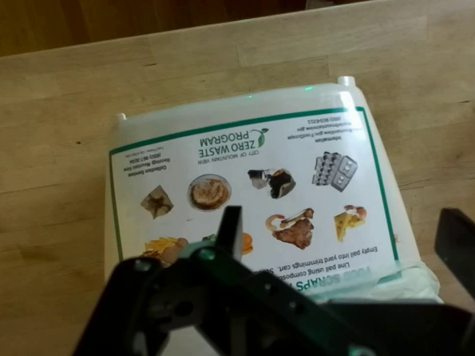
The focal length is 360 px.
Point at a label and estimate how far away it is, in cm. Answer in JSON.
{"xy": [288, 164], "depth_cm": 24.3}
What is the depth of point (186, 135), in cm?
24.7
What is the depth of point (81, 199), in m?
0.417
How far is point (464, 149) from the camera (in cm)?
41.5
